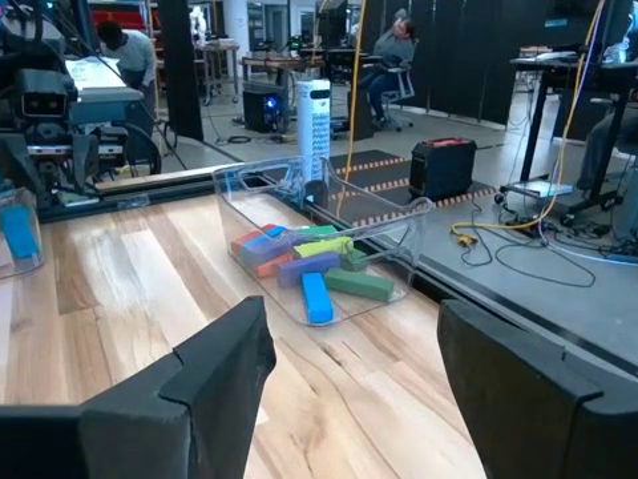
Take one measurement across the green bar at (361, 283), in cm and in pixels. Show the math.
Actual span ≈ 7.9 cm
Edge pixels: (324, 275), (393, 291)
Span in pixels = sqrt((393 - 324)^2 + (291 - 275)^2) = 71 px
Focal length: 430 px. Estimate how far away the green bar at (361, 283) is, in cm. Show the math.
Depth = focal length * actual span / span in pixels = 430 * 7.9 / 71 = 47.8 cm
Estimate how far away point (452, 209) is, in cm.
334.3
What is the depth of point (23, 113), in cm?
48.7
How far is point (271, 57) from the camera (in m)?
5.207
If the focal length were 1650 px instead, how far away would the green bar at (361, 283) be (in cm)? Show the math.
Depth = focal length * actual span / span in pixels = 1650 * 7.9 / 71 = 183.6 cm
